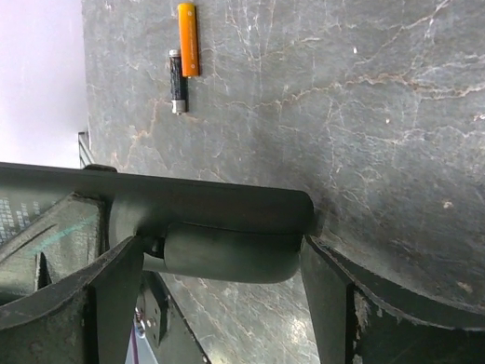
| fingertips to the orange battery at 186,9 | 5.9 in. |
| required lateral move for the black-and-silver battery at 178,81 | Left. |
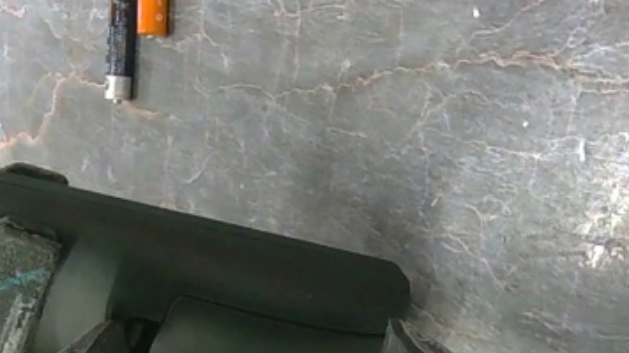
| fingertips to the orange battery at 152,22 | 5.5 in. |
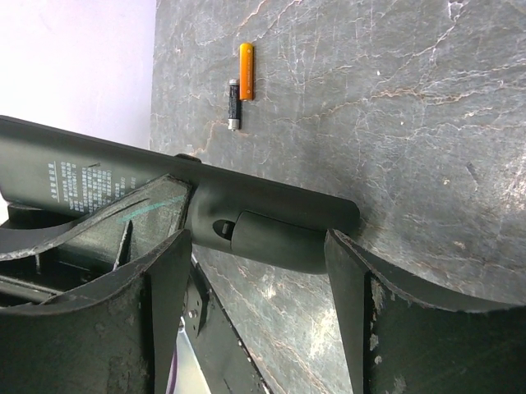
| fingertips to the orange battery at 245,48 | 6.6 in. |
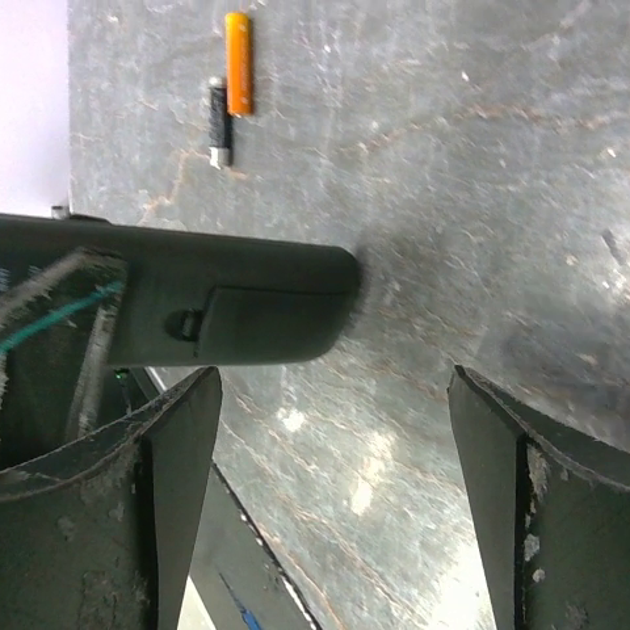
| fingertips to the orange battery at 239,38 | 6.6 in. |
